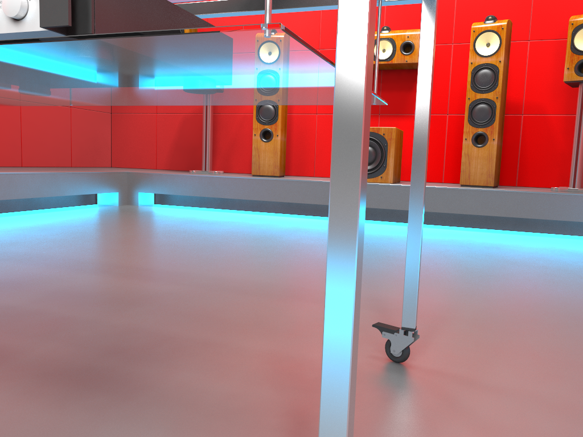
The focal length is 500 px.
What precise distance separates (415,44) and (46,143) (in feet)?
9.59

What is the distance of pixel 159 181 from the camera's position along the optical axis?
3.65 meters

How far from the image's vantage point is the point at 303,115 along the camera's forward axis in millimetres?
4056

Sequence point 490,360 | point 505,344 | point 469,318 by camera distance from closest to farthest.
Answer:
point 490,360, point 505,344, point 469,318

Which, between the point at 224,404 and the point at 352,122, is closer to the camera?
the point at 352,122

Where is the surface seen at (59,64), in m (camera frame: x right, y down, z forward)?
(-0.28, -0.19, 0.62)

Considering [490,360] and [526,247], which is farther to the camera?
[526,247]

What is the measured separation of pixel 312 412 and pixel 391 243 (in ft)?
5.64

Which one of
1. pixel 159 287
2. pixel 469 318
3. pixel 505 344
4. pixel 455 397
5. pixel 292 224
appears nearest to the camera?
pixel 455 397

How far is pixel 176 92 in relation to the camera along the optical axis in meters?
0.84

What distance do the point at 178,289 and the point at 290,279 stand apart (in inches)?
14.1

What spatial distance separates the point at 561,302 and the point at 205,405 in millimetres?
1121

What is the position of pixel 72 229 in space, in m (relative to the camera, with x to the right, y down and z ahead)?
(-1.07, 0.05, 2.47)

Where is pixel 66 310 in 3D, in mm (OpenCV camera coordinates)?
(-530, 216, 1188)

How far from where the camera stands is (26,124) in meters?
3.83

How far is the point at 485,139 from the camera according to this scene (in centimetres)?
313

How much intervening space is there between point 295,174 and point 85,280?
9.12 ft

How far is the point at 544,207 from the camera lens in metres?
2.81

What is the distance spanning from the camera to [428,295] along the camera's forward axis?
145 centimetres

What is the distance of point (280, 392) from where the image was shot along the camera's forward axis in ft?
2.64

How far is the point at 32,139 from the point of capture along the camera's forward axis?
388 centimetres

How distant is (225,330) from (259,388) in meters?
0.29

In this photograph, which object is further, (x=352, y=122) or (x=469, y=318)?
(x=469, y=318)
